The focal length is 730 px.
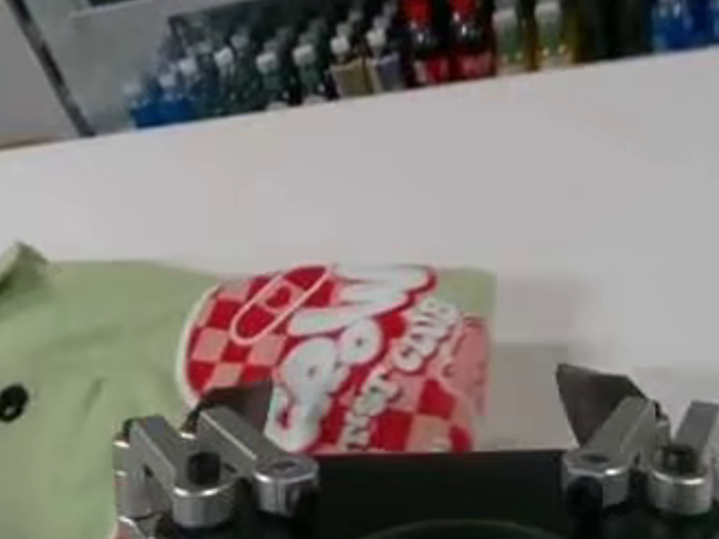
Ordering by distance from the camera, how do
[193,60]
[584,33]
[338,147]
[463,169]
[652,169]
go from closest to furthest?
[652,169] < [463,169] < [338,147] < [584,33] < [193,60]

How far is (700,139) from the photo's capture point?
0.329 metres

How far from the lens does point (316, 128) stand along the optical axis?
45.3cm

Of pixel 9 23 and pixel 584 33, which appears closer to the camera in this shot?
pixel 584 33

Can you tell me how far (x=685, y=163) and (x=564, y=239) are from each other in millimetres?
72

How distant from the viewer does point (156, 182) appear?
0.456m

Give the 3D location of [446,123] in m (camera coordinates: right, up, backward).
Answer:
(0.050, 0.084, -0.413)

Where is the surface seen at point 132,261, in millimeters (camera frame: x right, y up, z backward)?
(-118, 4, -389)

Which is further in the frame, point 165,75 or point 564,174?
point 165,75

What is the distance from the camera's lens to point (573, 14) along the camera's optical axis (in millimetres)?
1120

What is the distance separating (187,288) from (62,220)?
0.139 meters

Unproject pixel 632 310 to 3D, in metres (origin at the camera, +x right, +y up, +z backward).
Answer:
(0.100, -0.015, -0.261)

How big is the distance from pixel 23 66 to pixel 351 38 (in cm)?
138.8

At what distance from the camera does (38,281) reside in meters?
0.397

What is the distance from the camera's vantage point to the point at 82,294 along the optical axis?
379mm

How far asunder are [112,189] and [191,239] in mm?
105

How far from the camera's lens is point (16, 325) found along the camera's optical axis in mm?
375

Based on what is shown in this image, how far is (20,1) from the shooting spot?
1.267m

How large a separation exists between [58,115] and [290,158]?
2111 millimetres

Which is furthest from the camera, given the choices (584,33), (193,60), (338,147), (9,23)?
(9,23)

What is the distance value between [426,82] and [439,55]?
49 mm

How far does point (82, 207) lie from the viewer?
0.456 meters

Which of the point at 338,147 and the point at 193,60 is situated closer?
the point at 338,147
